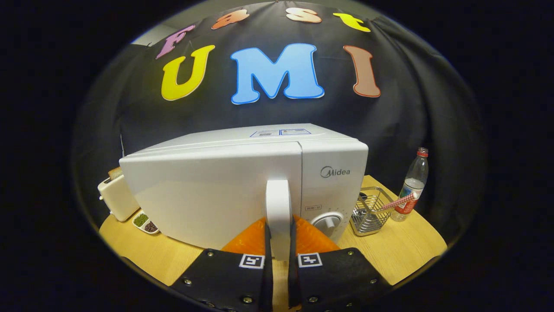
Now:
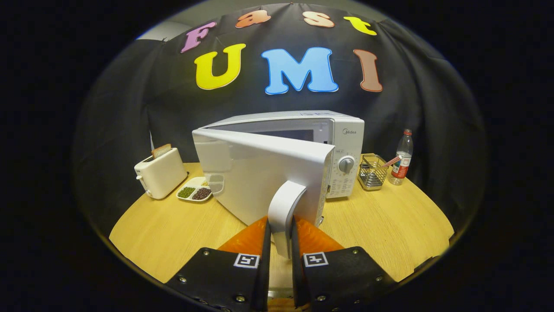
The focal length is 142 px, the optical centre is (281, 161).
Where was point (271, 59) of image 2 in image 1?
[240, 60]
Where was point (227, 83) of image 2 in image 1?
[189, 93]
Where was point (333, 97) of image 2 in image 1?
[317, 105]
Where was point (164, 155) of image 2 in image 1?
[118, 179]
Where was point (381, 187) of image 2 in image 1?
[380, 230]
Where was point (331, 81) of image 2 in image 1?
[315, 84]
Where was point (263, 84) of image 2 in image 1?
[230, 92]
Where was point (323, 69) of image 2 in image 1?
[305, 70]
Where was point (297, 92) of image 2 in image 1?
[271, 100]
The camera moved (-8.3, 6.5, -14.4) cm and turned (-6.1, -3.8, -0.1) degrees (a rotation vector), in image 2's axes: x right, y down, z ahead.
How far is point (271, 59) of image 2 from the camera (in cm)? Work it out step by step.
In image 1: (240, 60)
Lens distortion: too large to triangulate
Estimated depth ≈ 51.1 cm
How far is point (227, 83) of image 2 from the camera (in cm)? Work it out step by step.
In image 1: (189, 93)
Lens distortion: too large to triangulate
Estimated depth ≈ 57.0 cm
